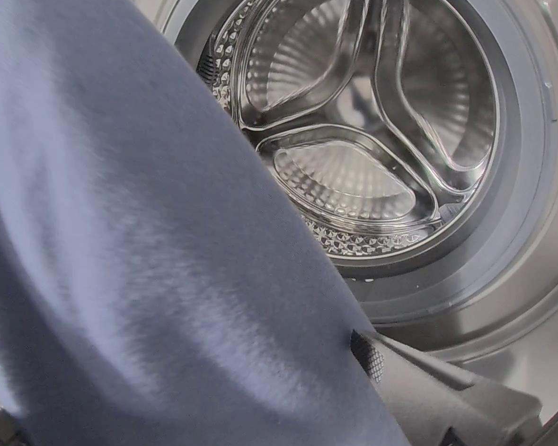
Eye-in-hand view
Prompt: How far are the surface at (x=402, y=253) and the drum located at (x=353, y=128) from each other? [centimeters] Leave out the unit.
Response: 24.8

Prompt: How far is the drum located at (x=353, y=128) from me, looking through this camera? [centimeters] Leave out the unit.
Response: 41.3

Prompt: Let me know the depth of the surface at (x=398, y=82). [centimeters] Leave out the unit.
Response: 34.0

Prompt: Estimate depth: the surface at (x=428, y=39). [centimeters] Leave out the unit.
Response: 29.1

